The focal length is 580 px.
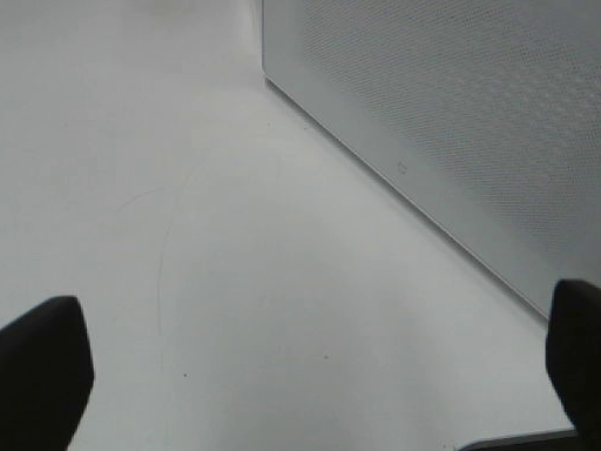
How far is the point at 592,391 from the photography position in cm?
10.6

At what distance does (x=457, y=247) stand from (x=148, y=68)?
0.322m

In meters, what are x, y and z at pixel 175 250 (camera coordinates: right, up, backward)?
(-0.088, -0.018, -0.415)

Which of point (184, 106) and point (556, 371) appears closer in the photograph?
point (556, 371)

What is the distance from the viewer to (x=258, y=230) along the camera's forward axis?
428 mm

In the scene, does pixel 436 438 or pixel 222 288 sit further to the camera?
pixel 222 288

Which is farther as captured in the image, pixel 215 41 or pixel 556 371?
pixel 215 41

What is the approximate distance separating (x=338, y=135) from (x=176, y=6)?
0.255 metres

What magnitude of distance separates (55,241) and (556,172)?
1.082 feet

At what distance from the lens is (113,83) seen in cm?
52.1

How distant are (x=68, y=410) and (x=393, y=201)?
0.359 metres

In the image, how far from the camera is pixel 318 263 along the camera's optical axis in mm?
412

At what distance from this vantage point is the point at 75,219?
428 mm

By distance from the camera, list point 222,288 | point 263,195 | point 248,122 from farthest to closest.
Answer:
point 248,122 → point 263,195 → point 222,288

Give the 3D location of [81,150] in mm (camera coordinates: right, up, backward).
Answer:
(-175, 60, -469)

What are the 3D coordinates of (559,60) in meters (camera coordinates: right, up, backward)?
(0.124, 0.079, -0.272)

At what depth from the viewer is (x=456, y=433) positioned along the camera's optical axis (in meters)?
0.345

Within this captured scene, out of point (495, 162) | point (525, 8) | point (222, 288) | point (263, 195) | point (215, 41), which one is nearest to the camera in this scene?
point (525, 8)

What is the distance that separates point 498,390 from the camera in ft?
1.186

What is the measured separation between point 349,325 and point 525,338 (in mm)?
116

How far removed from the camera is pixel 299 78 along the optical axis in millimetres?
476

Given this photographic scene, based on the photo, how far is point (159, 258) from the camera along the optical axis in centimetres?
41.0

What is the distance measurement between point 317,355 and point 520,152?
174mm
